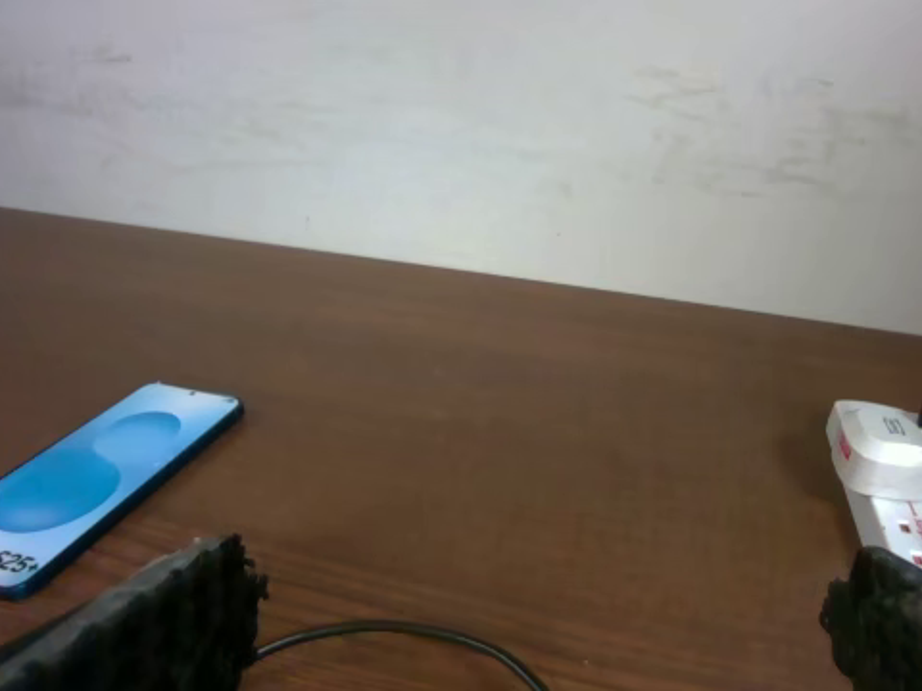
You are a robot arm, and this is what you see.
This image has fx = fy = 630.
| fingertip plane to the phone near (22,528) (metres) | 0.160 |
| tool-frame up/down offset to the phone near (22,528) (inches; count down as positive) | 5.3 |
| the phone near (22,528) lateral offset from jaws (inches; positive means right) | -10.1 |
